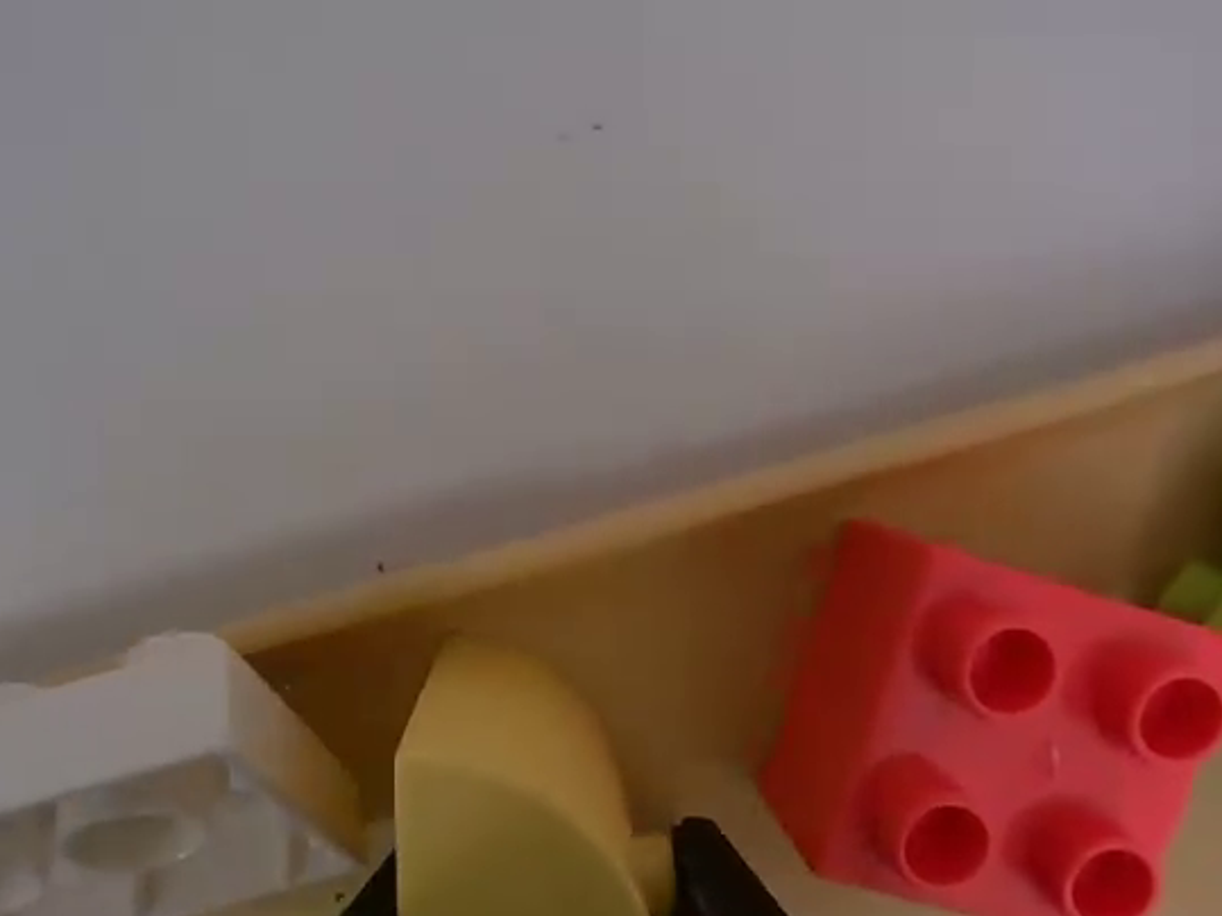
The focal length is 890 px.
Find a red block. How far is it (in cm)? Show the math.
Pixel: (1037, 749)
Opposite edges: (944, 908), (1048, 579)
Size in the image = √((1048 − 944)² + (908 − 579)²) = 345 px
True size ≈ 3.2 cm
Distance = focal length × true size ÷ size in the image = 890 × 3.2 ÷ 345 = 8.3 cm
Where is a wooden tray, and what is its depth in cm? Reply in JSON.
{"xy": [654, 567], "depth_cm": 9.5}
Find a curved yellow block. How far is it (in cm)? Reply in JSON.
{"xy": [520, 783], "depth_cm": 7.0}
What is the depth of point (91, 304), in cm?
8.8
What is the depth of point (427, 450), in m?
0.092
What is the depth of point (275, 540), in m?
0.093
